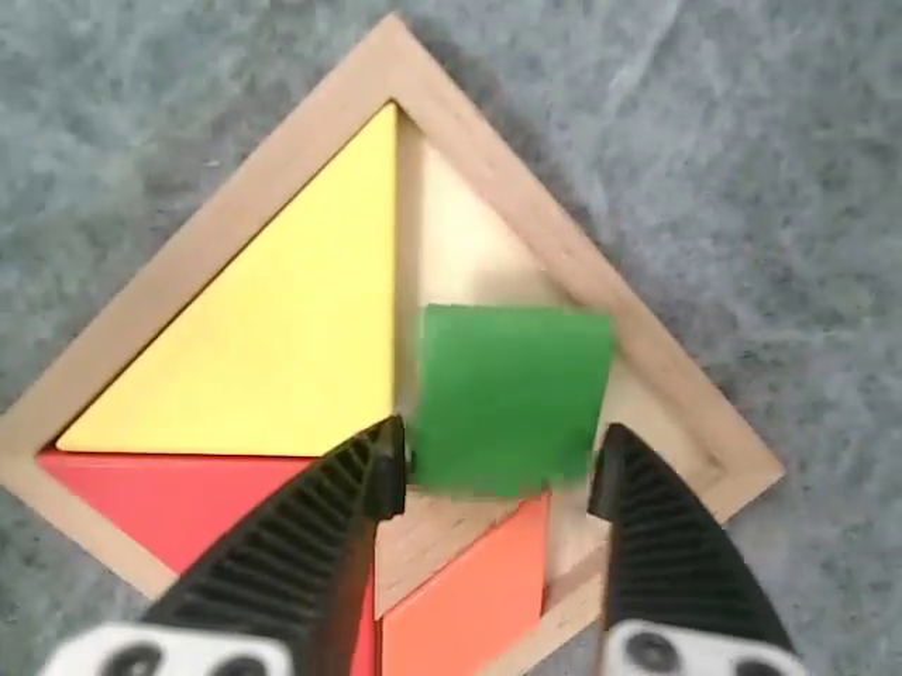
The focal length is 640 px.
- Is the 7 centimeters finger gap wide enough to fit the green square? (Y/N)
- Y
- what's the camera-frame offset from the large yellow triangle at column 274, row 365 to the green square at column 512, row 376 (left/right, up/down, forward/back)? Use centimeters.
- right: 4.8 centimeters, down: 0.1 centimeters, back: 1.6 centimeters
